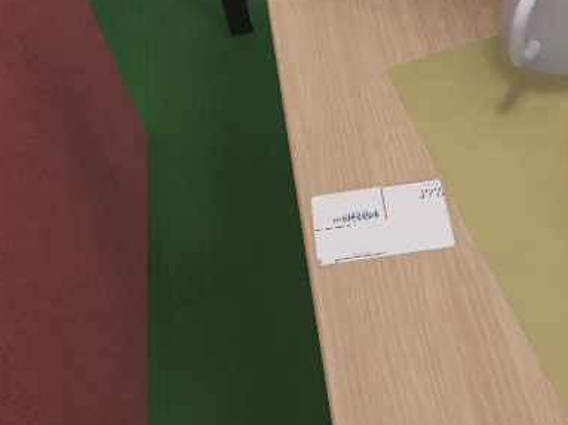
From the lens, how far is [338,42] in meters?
0.615

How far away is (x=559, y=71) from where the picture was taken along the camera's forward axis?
55.6 centimetres

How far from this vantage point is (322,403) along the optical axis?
1.255m

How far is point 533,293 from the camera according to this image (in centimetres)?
46.1

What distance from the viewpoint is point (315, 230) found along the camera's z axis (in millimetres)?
512

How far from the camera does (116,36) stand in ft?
6.119

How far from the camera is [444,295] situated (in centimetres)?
47.1

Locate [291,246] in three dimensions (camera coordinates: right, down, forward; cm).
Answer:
(1.4, 6.1, 143.6)

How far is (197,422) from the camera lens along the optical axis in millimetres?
1270

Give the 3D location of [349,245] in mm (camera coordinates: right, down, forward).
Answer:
(41, 21, 501)

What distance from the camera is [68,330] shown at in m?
1.012
